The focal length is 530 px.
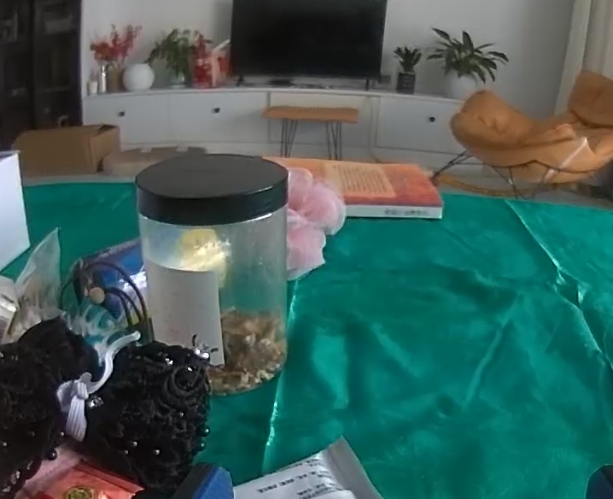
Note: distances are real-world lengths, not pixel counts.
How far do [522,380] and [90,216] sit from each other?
48.8 centimetres

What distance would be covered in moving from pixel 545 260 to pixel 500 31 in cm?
268.0

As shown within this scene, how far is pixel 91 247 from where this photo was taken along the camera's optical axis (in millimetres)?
496

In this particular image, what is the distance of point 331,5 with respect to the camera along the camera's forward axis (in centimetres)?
274.7

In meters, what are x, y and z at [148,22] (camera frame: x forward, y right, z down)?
(2.896, -0.986, -1.373)

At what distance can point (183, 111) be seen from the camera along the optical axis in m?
2.924

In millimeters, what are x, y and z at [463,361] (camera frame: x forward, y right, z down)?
(319, 99, 70)

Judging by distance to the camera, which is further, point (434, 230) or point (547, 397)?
point (434, 230)

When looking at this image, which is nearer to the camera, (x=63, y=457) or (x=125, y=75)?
(x=63, y=457)

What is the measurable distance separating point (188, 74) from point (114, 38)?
21.96 inches

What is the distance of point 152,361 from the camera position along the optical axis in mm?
225

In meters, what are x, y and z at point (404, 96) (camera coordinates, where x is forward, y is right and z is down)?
(2.773, 0.504, -0.841)

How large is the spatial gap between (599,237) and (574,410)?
34.6cm

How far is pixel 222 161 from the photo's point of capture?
30.5 centimetres

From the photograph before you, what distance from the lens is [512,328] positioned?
356 mm

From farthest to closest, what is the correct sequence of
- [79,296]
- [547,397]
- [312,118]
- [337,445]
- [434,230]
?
1. [312,118]
2. [434,230]
3. [79,296]
4. [547,397]
5. [337,445]

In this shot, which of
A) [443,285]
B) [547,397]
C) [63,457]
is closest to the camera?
[63,457]

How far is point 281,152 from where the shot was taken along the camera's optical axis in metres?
2.921

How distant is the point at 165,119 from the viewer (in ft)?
9.689

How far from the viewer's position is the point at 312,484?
0.214 m

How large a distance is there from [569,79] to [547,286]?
2648 millimetres

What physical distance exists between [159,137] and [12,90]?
122.2 cm

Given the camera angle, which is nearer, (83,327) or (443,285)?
(83,327)
